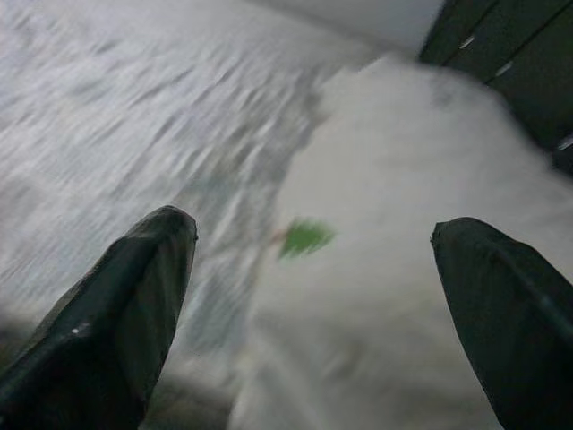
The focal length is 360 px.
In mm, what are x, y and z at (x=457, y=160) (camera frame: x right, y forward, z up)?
(165, 352, 48)

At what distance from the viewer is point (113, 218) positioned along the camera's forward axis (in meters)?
0.397

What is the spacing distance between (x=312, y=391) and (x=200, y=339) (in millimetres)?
112

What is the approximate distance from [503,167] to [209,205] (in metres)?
0.328

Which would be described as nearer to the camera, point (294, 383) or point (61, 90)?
point (294, 383)

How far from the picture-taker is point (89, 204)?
0.401 metres

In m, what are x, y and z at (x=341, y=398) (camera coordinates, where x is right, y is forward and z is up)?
(0.040, 0.268, -0.139)

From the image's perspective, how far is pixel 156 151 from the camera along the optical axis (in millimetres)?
506

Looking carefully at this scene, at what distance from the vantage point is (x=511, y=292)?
7.0 centimetres

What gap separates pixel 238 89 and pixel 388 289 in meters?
0.582

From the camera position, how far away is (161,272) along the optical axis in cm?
7.5

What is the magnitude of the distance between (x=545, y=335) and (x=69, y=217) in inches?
16.58

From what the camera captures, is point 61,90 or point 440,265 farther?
point 61,90

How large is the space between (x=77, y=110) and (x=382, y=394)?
535 mm

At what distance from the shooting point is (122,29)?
31.60 inches

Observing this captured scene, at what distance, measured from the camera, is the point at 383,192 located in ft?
1.061

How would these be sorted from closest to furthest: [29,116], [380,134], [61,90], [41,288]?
[41,288]
[380,134]
[29,116]
[61,90]

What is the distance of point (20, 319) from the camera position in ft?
0.970

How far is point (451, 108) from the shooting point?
442 millimetres

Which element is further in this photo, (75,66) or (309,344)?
(75,66)

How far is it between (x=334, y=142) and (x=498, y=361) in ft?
1.166

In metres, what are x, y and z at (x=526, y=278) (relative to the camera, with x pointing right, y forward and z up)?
(0.044, 0.067, -0.013)

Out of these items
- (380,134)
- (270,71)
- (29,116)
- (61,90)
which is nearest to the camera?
(380,134)
